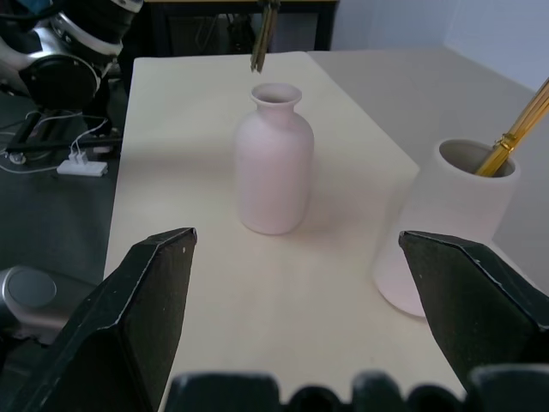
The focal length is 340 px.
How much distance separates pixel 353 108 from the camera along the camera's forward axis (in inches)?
23.34

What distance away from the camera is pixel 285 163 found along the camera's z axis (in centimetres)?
29.3

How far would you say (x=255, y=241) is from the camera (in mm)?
344

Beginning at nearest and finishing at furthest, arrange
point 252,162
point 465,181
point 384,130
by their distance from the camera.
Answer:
1. point 465,181
2. point 252,162
3. point 384,130

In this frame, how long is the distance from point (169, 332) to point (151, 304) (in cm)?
1.4

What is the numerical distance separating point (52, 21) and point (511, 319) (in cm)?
39.5

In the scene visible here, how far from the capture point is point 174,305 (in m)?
0.083

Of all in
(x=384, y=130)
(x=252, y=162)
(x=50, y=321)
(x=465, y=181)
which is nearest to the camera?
(x=465, y=181)

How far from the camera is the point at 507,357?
0.205 feet

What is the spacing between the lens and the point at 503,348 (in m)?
0.063

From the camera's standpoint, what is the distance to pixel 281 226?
0.338 m

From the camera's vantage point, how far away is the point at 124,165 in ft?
1.432

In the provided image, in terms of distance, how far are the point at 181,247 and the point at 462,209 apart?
0.194m

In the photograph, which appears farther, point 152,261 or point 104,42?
point 104,42

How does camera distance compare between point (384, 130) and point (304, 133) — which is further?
point (384, 130)

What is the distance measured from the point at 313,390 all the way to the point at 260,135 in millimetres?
244

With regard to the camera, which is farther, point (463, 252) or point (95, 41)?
point (95, 41)

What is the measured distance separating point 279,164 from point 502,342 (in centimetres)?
23.9

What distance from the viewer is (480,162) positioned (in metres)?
0.229

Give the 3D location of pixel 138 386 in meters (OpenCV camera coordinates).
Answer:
(-0.024, 0.034, 0.062)

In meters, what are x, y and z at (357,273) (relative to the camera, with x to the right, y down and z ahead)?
(0.082, 0.064, 0.318)

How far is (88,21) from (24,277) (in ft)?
0.950

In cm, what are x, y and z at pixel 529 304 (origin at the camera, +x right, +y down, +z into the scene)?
(4.7, 1.8, 6.1)
